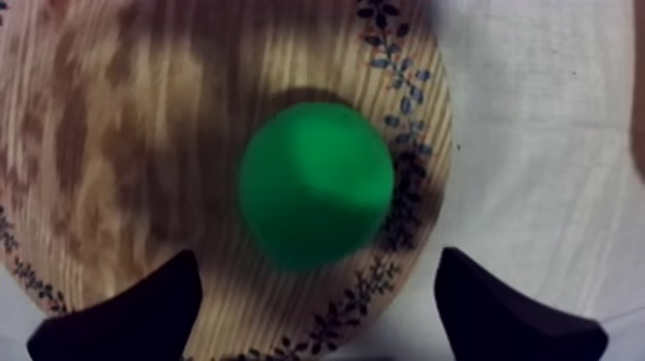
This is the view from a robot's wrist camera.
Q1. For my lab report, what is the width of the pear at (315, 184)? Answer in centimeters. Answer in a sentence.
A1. The estimated width of the pear at (315, 184) is 6.0 centimetres.

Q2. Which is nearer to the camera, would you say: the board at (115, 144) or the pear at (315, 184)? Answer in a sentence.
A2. Between the board at (115, 144) and the pear at (315, 184), the one closer to the camera is the pear.

